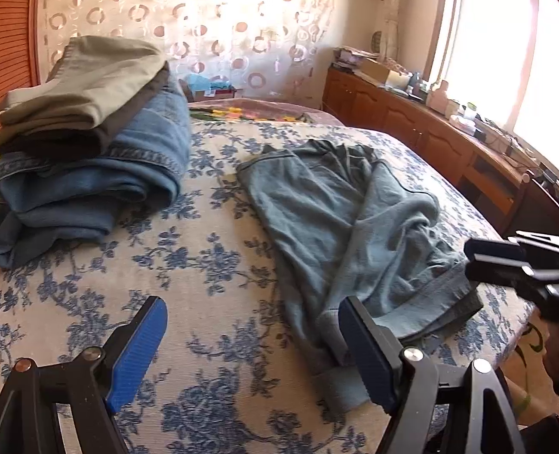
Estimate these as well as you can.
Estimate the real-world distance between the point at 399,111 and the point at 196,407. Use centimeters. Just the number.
184.9
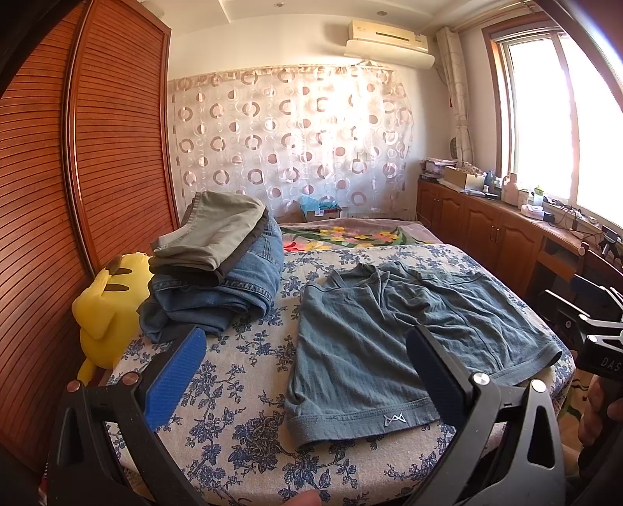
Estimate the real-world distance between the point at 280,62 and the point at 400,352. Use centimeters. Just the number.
238.3
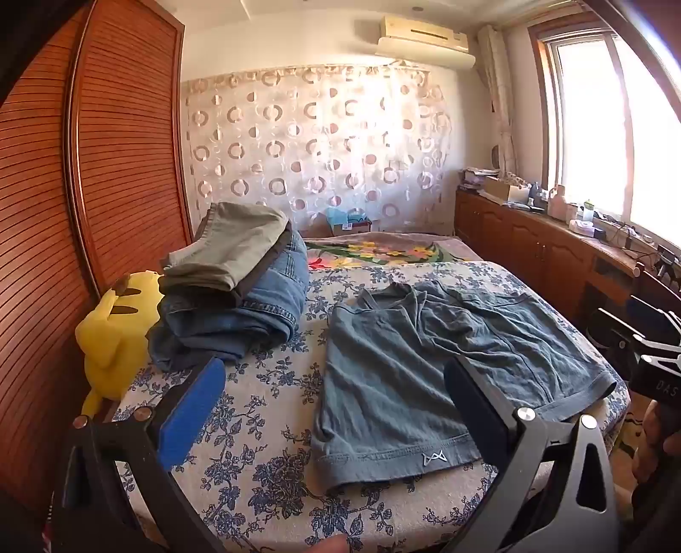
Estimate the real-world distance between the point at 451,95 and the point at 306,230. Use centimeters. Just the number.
187.1
